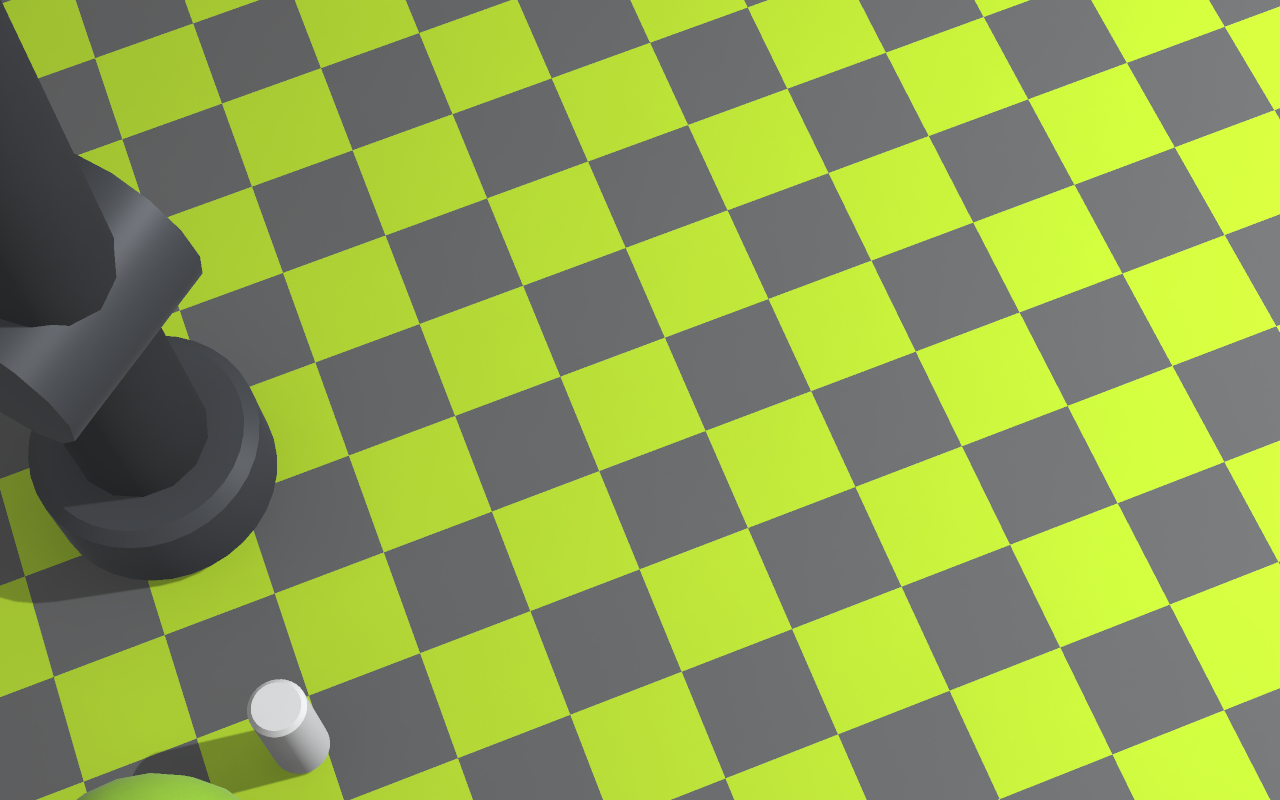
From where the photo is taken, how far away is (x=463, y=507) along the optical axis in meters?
0.80

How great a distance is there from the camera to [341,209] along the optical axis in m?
0.85

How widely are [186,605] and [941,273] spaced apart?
0.27 meters

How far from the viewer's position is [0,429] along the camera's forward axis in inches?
32.37

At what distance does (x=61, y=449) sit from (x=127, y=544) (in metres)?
0.04

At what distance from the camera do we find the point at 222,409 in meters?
0.78

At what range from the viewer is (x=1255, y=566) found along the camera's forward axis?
0.77 m

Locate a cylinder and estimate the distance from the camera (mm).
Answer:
(288, 726), 728 mm

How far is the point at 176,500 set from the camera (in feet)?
2.52

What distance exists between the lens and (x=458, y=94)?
2.841 feet

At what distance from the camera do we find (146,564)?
0.78 metres

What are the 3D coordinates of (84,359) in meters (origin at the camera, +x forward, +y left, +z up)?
(0.673, 0.150, 0.011)

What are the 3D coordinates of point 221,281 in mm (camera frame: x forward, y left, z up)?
(840, 142, 40)

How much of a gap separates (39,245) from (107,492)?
0.508ft

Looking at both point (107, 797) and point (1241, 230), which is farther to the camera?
point (1241, 230)

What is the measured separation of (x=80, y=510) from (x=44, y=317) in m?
0.12

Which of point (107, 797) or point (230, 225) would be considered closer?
point (107, 797)

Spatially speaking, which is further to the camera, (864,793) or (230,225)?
(230,225)
